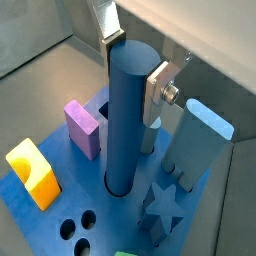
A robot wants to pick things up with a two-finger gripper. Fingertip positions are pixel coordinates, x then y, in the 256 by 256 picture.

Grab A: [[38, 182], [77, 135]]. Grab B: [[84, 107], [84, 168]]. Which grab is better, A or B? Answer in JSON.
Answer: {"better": "B", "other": "finger_hits_object"}

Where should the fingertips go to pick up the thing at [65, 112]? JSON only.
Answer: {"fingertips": [[61, 128], [105, 141]]}

